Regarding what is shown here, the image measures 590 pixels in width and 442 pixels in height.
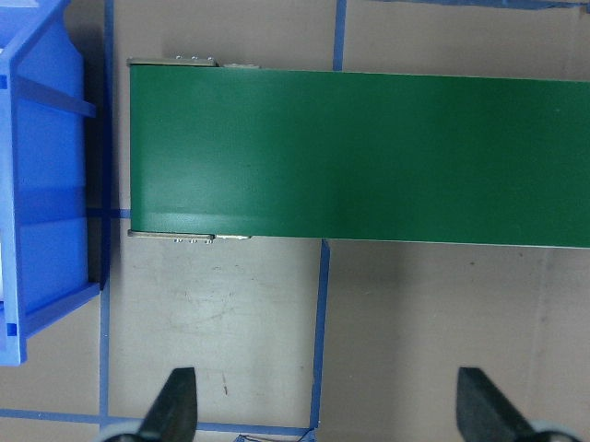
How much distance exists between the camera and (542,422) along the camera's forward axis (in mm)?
486

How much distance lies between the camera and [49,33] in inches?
14.60

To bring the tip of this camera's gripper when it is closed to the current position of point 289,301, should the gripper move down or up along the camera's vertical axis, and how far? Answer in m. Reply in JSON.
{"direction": "down", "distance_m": 0.030}

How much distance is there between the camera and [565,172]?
0.39 metres

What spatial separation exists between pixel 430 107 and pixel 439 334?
249mm

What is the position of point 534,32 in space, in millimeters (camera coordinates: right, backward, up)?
(245, -441, 197)

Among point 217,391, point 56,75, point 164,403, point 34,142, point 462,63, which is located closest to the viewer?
point 164,403

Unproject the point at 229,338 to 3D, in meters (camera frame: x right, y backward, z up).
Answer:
(-0.076, -0.478, -0.129)

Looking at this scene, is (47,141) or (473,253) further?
(473,253)

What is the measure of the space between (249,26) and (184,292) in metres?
0.29

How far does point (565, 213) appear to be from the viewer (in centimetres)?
39.3

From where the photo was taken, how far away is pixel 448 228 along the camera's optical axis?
39.5 cm

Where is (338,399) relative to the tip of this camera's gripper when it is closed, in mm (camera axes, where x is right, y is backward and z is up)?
(34, -324, -142)

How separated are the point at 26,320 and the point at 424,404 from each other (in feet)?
1.34

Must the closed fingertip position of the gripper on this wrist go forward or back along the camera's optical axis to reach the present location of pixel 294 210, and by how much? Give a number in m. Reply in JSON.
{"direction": "forward", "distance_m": 0.234}

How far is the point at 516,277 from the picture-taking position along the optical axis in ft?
1.54

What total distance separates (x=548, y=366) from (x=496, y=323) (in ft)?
0.26

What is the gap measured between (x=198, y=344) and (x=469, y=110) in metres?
0.37

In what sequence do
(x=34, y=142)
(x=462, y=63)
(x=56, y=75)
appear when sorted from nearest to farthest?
(x=34, y=142), (x=56, y=75), (x=462, y=63)

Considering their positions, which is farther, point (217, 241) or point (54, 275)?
point (217, 241)

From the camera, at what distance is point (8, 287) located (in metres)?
0.33

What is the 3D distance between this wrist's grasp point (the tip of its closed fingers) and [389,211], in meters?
0.25

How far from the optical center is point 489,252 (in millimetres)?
466

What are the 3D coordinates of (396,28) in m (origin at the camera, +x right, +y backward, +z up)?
(0.103, -0.442, 0.202)

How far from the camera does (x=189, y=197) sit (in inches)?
15.49

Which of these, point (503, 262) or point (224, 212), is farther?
point (503, 262)

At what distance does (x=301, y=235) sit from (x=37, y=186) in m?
0.23
